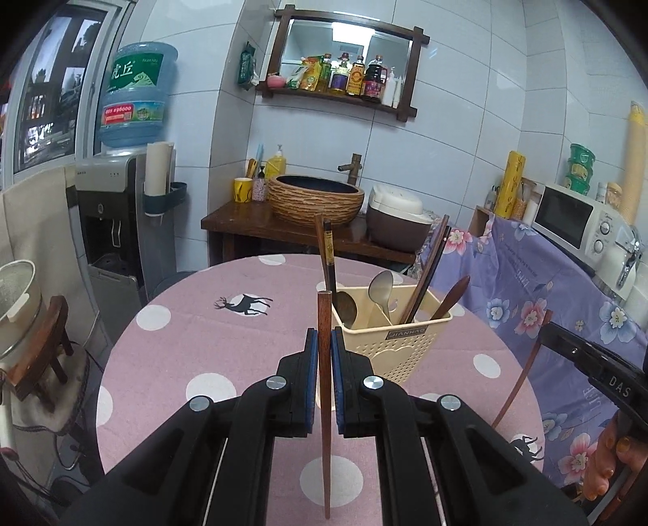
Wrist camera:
[request] Is pixel (341, 68) further back in the scene than the utensil basket at (392, 333)?
[reply] Yep.
[request] does pixel (171, 366) sit closer to the lens than pixel (134, 217) does
[reply] Yep.
[request] Is pixel (177, 150) less than 30 cm from the camera?
[reply] Nope.
[request] Guess how far pixel (213, 246) is from the lens. Measure in centimeters.
[reply] 93.5 cm.
[request] Need the farther of pixel (182, 375) and pixel (183, 216) from the camera.
[reply] Pixel (183, 216).
